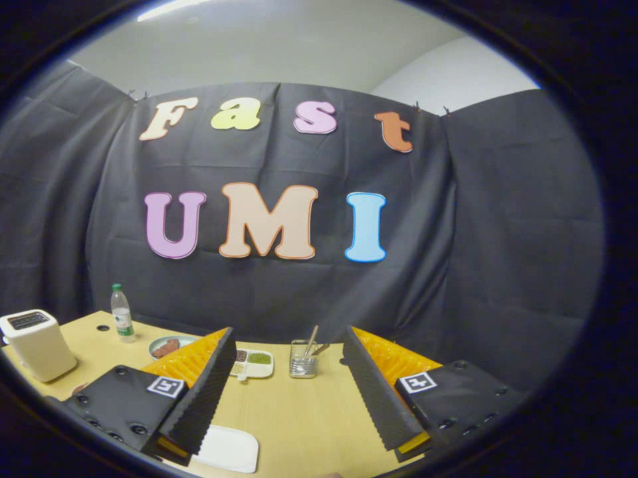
Q1. Can you tell if the point at (407, 245) is closer to the camera than the point at (252, 376)?
A1. No

Q2. Measure how far the point at (392, 143) and the small white tray at (253, 364) are from each other. Report lengths in m. Number only.
A2. 1.14

Q3. Any idea how far the point at (430, 219) is from the point at (213, 267)? Report lengths in m. Number only.
A3. 0.91

Q4. Pick the nearer of the small white tray at (253, 364) and the point at (392, 143).
A4. small white tray at (253, 364)

Q5. Quick one: depth of the point at (300, 212)? Report lengths in m. Number only.
A5. 0.81

